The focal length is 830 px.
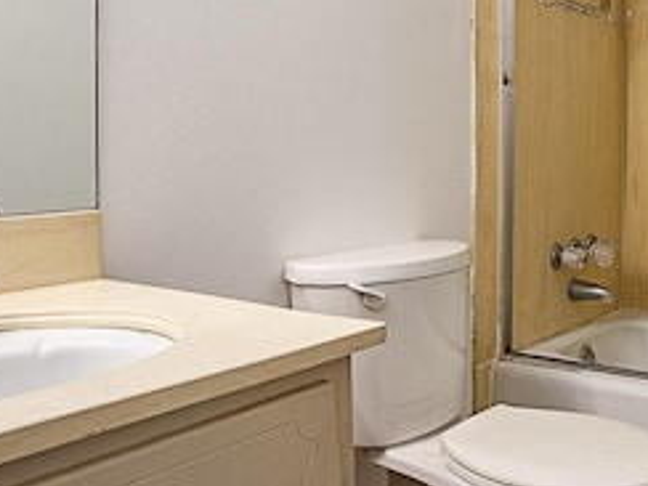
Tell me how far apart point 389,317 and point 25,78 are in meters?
0.73

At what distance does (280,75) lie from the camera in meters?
1.61

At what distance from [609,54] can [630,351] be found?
0.93m

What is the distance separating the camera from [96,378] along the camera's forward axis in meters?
0.84

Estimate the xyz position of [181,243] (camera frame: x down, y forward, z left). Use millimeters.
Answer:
(-7, 1499, 229)

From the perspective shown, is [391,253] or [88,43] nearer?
[88,43]

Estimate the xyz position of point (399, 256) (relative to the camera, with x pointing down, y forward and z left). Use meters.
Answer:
(0.02, 1.66, -0.15)

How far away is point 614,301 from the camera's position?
8.41ft

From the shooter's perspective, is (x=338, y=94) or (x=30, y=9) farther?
(x=338, y=94)

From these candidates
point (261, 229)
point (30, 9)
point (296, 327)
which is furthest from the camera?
point (261, 229)

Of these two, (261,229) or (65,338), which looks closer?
(65,338)

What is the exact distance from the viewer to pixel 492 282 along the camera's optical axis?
2151mm

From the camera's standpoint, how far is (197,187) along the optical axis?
1.51 meters

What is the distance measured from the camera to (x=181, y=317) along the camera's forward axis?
43.4 inches

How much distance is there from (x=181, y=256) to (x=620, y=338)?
4.88ft

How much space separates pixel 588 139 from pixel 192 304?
1639mm

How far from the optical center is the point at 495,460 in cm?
143

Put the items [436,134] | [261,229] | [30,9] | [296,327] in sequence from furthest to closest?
[436,134], [261,229], [30,9], [296,327]

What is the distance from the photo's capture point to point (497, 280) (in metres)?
2.15

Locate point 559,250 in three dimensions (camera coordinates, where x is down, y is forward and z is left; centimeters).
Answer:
(3, 235, -68)

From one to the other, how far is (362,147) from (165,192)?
48cm

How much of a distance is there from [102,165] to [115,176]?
0.09 feet

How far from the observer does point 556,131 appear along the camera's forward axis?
90.2 inches
